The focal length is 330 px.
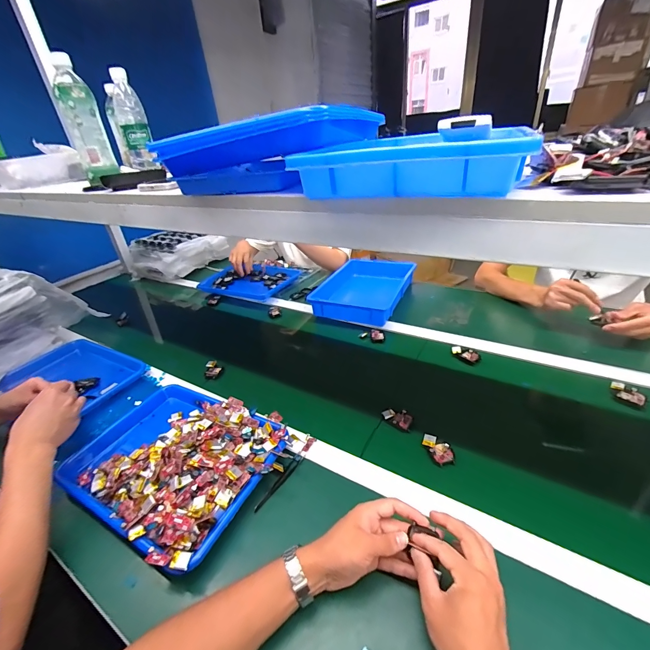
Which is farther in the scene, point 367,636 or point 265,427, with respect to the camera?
point 265,427

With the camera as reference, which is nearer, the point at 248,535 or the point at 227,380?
the point at 248,535

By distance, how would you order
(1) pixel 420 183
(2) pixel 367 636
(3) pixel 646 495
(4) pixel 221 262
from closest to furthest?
(1) pixel 420 183 → (2) pixel 367 636 → (3) pixel 646 495 → (4) pixel 221 262

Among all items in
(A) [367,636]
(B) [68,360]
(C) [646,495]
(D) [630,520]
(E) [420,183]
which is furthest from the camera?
(B) [68,360]

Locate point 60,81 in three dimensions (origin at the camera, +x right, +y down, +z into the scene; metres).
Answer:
(-0.434, -0.400, 0.536)

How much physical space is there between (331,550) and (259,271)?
99.3 cm

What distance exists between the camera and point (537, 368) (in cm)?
69.4

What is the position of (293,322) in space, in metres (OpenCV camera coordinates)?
(-0.103, -0.009, 1.067)

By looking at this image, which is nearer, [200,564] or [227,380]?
[200,564]

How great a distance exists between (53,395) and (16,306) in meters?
0.451

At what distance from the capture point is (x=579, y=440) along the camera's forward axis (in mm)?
902

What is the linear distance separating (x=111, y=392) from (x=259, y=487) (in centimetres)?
44.1

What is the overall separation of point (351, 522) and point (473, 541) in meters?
0.135

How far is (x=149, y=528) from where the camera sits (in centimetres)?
44.1

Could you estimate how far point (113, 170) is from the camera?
2.195ft

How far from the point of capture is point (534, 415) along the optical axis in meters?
1.045

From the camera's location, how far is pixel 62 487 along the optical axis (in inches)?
21.14

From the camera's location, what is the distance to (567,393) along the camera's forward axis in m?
0.657

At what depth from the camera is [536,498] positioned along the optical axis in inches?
18.83

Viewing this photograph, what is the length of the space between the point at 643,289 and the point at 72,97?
1.428 metres

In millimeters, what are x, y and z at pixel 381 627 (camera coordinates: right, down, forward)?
(61, 332, 365)

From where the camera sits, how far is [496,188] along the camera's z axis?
0.273m

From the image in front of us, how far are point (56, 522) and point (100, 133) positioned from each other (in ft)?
2.135
